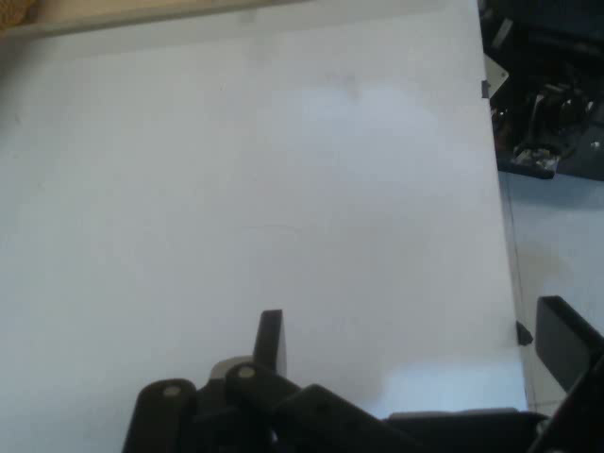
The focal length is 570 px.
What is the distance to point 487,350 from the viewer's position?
1.319ft

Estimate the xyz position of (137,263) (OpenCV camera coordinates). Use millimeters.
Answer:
(-118, 27, 410)

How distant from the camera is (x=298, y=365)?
1.334ft

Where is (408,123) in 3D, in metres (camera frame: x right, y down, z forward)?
(0.075, -0.073, 0.408)

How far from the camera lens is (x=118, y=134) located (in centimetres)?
41.3

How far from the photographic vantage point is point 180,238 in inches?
16.14

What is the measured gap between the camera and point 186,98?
412 mm

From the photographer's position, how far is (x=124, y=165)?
412 millimetres

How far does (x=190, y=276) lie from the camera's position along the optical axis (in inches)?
16.12

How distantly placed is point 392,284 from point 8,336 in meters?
0.277

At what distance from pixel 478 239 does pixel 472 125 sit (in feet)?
0.267

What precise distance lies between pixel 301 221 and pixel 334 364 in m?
0.105

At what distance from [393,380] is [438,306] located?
6.2 centimetres

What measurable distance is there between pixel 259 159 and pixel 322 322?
4.92 inches

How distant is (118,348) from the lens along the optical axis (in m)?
0.410

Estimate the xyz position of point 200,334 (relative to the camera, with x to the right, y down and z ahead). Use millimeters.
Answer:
(-73, 78, 409)

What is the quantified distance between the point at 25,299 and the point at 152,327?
0.305 ft

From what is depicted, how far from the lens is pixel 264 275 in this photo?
16.08 inches
